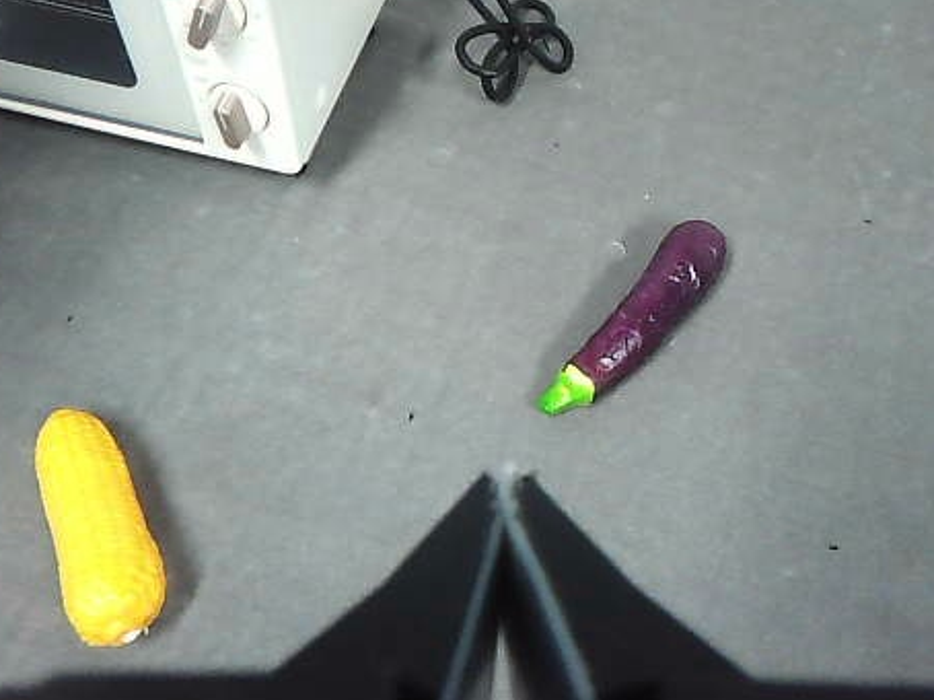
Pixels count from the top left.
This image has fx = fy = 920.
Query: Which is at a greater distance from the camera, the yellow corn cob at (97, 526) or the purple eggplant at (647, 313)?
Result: The purple eggplant.
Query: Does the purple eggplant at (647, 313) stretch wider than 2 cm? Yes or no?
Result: Yes.
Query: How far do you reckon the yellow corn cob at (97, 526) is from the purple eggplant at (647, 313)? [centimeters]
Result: 31.4 cm.
